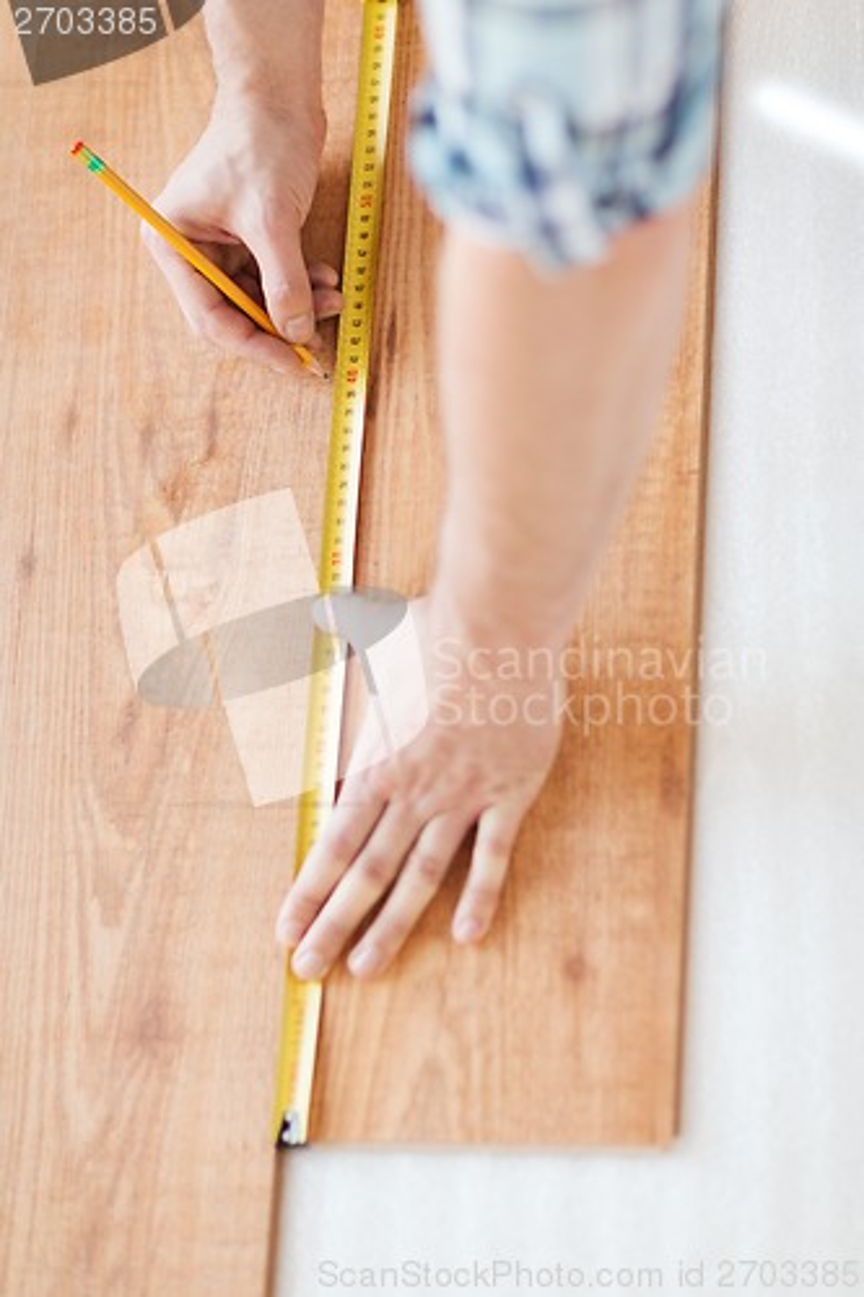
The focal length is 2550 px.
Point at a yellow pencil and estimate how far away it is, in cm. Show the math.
Pixel: (190, 250)
Edge pixels: (73, 146), (325, 377)
Span in pixels = sqrt((325 - 73)**2 + (377 - 146)**2) = 342 px
Physical span ~ 17.5 cm
Depth = focal length * physical span / span in pixels = 2550 * 17.5 / 342 = 130.5 cm
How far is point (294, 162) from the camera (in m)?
1.338
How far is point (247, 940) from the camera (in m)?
1.235
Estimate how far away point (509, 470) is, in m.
0.995
